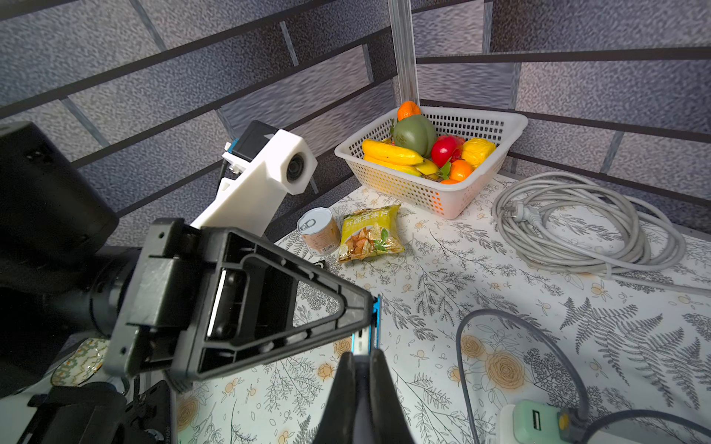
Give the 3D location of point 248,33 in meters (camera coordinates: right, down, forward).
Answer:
(-0.201, -0.324, 0.452)

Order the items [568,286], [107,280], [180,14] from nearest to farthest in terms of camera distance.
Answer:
[107,280]
[568,286]
[180,14]

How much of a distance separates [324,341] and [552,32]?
555 millimetres

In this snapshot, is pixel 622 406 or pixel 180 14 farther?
pixel 180 14

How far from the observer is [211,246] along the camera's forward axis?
0.416ft

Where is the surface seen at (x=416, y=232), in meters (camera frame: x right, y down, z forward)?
(0.114, 0.017, 0.495)

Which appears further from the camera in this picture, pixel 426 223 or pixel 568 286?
pixel 426 223

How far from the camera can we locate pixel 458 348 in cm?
32.7

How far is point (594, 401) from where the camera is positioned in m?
0.260

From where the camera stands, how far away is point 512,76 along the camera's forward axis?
1.586 ft

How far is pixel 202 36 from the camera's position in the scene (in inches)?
16.49

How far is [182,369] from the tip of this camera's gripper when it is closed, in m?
0.081

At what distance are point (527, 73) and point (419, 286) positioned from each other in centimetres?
41.9

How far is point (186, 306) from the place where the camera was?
0.115 metres

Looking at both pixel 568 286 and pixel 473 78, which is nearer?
pixel 568 286

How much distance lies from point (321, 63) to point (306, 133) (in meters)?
0.142

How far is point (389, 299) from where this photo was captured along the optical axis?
1.334 ft

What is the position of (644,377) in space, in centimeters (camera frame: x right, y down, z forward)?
(30.4, 15.3, 26.3)

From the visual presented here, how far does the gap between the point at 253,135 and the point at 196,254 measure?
8.8cm

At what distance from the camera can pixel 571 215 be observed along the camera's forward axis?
43.0 cm

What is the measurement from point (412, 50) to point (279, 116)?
1.220 ft

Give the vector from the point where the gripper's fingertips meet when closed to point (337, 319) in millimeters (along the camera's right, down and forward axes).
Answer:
(-11, -6, 29)

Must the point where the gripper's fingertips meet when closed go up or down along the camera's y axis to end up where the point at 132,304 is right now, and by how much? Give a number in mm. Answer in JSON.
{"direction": "up", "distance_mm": 18}

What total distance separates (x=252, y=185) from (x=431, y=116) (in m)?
0.610

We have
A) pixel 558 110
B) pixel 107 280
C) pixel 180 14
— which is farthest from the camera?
pixel 558 110

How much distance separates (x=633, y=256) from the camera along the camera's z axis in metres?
0.329

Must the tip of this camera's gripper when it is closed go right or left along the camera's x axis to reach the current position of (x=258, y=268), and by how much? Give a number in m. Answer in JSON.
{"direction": "left", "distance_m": 0.055}
